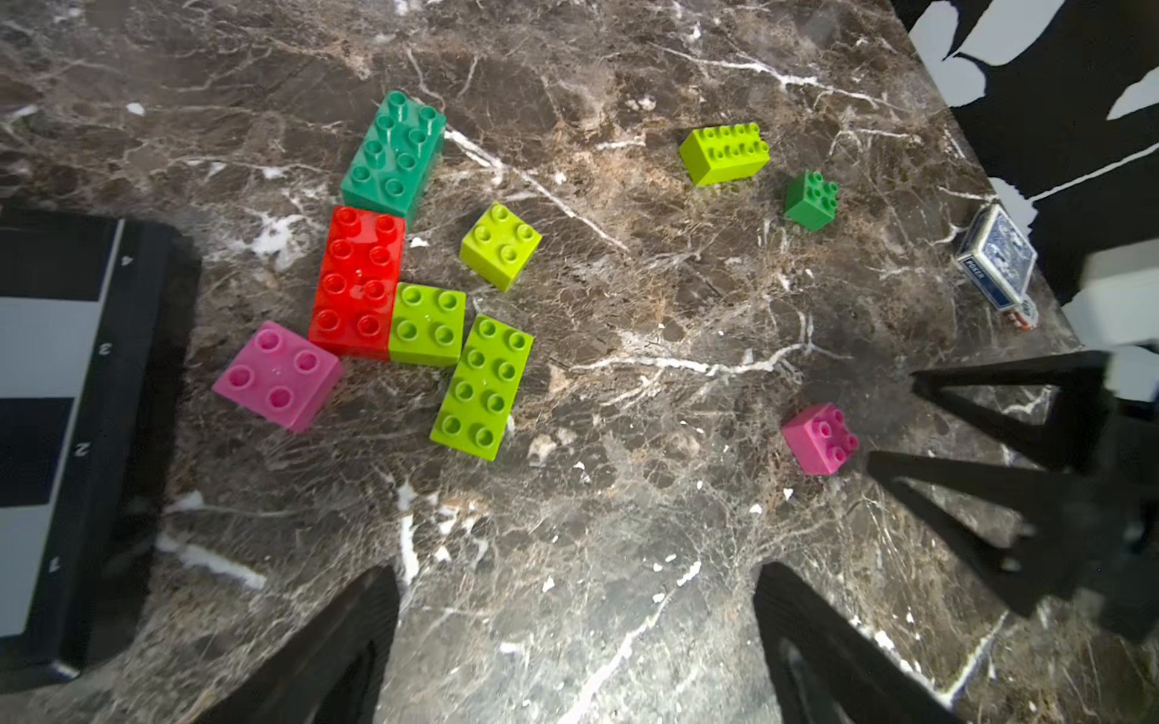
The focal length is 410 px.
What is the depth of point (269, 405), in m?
0.16
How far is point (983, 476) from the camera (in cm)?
18.0
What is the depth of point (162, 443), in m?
0.16
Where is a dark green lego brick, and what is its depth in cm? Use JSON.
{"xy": [384, 184], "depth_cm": 20.1}
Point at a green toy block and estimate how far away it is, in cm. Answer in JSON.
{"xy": [489, 370], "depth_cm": 20.3}
